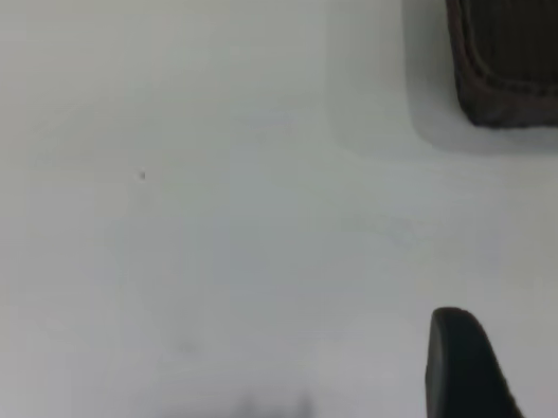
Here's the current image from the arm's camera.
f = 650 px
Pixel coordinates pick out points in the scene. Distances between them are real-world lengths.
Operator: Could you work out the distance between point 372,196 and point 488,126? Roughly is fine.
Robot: 11 centimeters
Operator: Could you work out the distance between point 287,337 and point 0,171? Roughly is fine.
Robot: 25 centimeters
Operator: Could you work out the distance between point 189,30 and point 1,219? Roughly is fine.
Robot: 21 centimeters
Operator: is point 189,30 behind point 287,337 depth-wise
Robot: yes
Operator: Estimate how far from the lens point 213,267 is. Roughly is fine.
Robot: 48 centimeters
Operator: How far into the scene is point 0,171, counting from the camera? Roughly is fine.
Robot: 50 centimeters
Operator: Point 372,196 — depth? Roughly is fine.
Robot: 50 centimeters
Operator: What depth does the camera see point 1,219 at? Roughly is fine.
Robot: 49 centimeters
